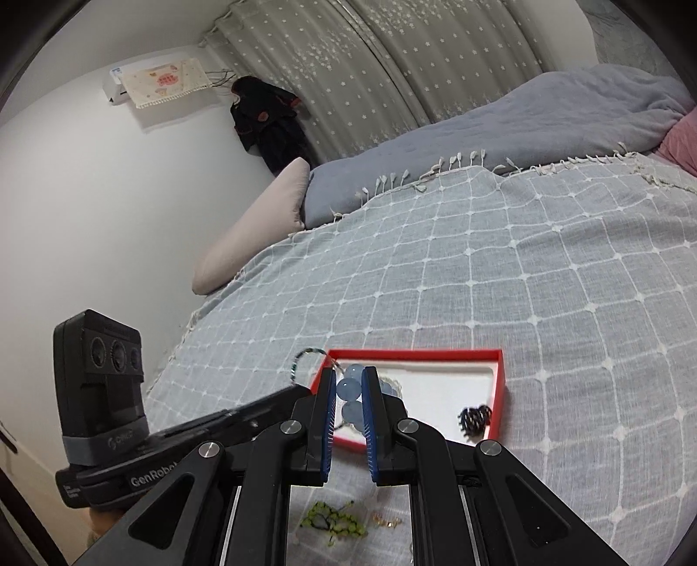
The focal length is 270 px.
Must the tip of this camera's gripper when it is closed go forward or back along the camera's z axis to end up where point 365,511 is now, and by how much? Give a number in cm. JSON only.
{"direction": "forward", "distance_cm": 6.3}

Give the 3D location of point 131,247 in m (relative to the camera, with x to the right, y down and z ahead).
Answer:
(-1.277, -0.349, 1.157)

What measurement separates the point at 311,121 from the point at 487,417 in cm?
253.2

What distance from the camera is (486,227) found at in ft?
1.283

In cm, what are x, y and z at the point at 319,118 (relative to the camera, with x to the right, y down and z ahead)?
(-26.9, -163.7, 191.3)

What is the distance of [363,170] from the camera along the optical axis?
2.499 ft

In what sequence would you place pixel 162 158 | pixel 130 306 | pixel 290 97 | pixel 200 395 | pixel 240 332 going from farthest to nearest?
pixel 290 97
pixel 162 158
pixel 130 306
pixel 240 332
pixel 200 395

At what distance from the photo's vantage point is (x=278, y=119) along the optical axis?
176.6cm

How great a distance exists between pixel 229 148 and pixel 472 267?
224.5 centimetres

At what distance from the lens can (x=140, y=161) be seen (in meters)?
1.174

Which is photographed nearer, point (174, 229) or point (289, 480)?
point (289, 480)

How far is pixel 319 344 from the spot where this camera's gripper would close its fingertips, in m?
0.281

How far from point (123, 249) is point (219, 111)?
1.521 metres

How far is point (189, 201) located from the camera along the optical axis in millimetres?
1500

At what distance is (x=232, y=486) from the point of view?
0.204ft

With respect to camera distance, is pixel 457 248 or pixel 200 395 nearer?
pixel 457 248

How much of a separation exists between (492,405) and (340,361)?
0.539ft

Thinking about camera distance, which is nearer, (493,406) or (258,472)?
(258,472)

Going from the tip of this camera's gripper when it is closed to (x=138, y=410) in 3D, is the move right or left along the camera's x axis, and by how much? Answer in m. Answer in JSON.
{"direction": "left", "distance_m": 0.143}

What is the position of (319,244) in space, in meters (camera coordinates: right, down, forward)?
(-0.081, -0.164, 0.699)

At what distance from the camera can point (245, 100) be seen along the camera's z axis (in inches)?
66.02

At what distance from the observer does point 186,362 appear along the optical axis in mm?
661

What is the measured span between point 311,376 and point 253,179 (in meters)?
2.138

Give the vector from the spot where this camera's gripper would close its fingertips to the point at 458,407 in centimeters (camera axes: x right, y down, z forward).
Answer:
(8.4, 4.2, 5.9)

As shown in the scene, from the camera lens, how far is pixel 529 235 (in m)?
0.315

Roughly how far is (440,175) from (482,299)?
415 mm

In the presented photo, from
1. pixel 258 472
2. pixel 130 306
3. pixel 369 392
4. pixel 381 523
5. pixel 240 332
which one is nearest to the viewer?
pixel 258 472
